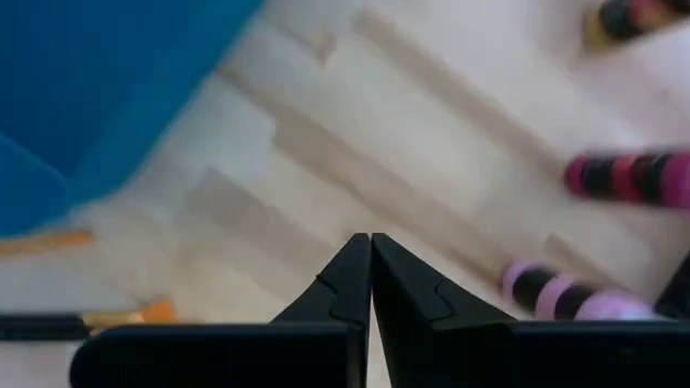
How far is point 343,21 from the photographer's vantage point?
8.24 inches

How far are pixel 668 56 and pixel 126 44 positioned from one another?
339mm

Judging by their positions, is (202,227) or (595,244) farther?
(595,244)

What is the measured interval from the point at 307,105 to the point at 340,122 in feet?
0.07

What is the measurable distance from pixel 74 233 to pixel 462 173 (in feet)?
0.76

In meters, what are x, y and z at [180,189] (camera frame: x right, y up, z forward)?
(-0.095, 0.003, 0.206)

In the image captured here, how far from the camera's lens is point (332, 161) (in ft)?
0.70

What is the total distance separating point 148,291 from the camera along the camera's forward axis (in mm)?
208

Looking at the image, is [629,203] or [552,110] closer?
[629,203]

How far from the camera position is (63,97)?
0.637 ft

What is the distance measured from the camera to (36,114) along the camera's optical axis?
7.58 inches

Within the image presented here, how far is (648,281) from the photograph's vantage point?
24.3 cm

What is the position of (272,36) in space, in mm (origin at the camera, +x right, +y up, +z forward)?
(-42, 92, 206)

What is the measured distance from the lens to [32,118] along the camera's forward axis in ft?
0.63

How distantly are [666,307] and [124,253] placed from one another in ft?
1.15

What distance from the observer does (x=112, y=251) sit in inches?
8.04

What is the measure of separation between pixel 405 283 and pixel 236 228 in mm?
158

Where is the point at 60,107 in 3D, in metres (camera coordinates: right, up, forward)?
(-0.158, 0.048, 0.194)

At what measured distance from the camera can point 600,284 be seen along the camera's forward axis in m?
0.24

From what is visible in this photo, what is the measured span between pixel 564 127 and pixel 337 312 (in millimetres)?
230

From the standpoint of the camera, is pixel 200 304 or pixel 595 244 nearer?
pixel 200 304
